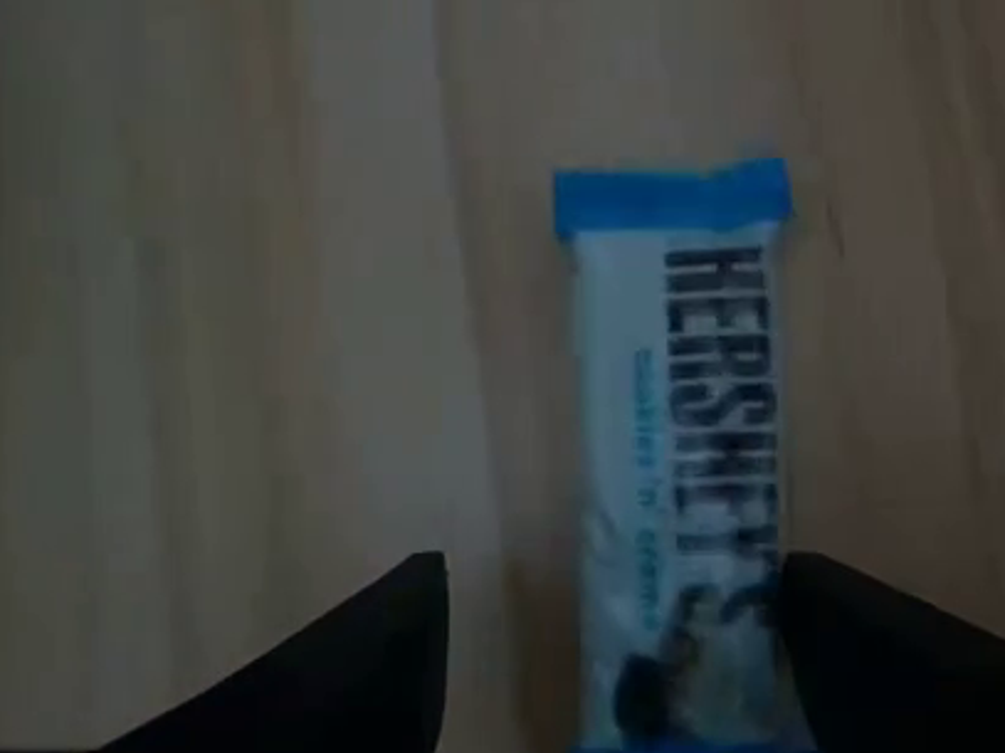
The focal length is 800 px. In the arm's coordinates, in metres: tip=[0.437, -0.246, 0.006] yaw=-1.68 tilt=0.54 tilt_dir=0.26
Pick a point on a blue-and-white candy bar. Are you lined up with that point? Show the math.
Blue-and-white candy bar: at (690, 497)
Going straight down, the gripper lands at: (623, 586)
Gap right in the image ~ 0.009 m
Gap up in the image ~ 0.011 m
Image right, in the arm's axes = (cos(yaw), sin(yaw)) = (cos(-1.68), sin(-1.68)) = (-0.109, -0.994)
Image up, in the arm's axes = (-sin(yaw), cos(yaw)) = (0.994, -0.109)
Move = gap right * image right + gap up * image up = 0.009 * (-0.109, -0.994) + 0.011 * (0.994, -0.109) = (0.010, -0.010) m
New position = tip + move = (0.437, -0.246) + (0.010, -0.010) = (0.447, -0.256) m
Distance to move = sqrt(0.010**2 + (-0.010)**2) = 0.014 m
Lined up (within 0.02 m)? 0.014 < 0.02, so yes
